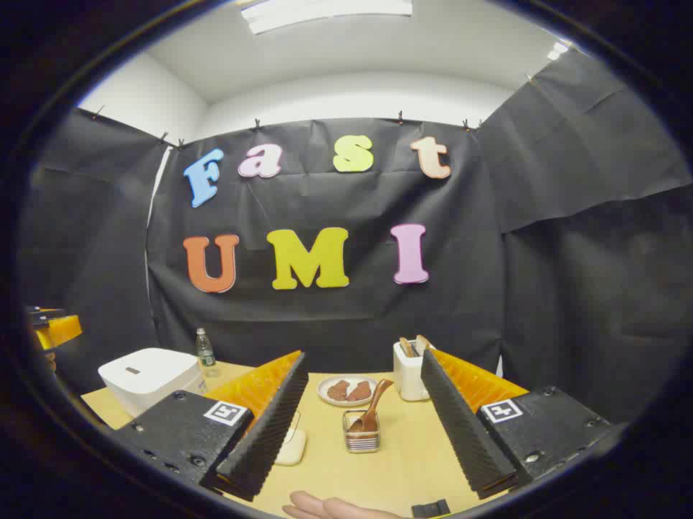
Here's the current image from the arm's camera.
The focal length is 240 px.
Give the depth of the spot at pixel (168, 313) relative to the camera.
Somewhere near 948mm.
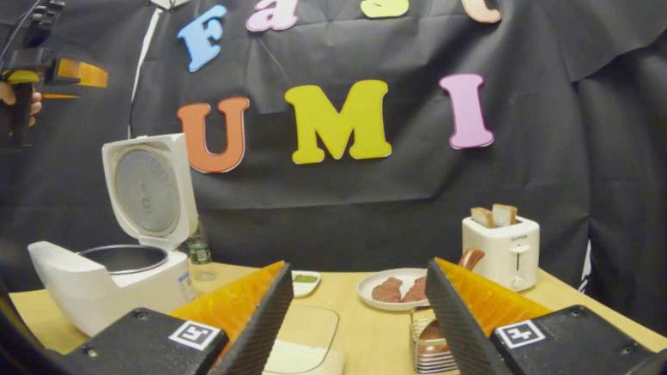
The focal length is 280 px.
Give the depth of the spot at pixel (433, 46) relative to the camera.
Somewhere near 828mm.
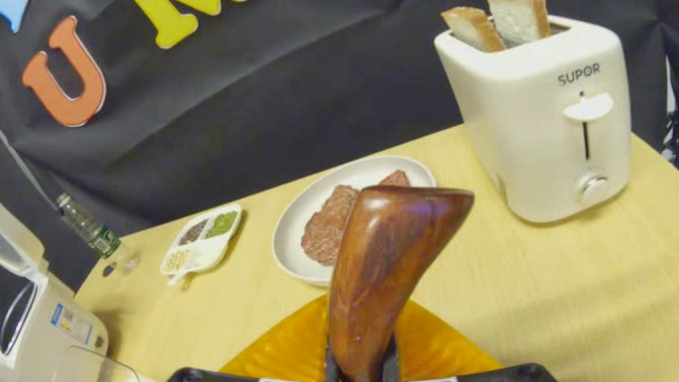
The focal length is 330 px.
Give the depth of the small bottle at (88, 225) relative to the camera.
Somewhere near 490mm.
